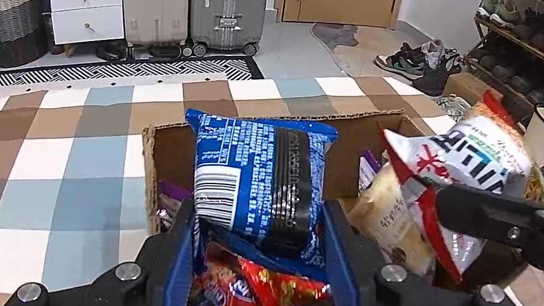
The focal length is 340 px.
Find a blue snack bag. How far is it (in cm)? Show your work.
Pixel: (258, 173)
Edges: (194, 181), (321, 194)
Apparent size = √((321 - 194)² + (194 - 181)²) = 128 px
Physical size ≈ 4.4 cm
Depth = focal length × physical size / apparent size = 340 × 4.4 / 128 = 11.7 cm
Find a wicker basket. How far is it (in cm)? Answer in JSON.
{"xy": [13, 5], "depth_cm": 147.5}
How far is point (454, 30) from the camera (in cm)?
239.4
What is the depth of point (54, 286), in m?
0.24
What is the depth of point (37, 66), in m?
1.75
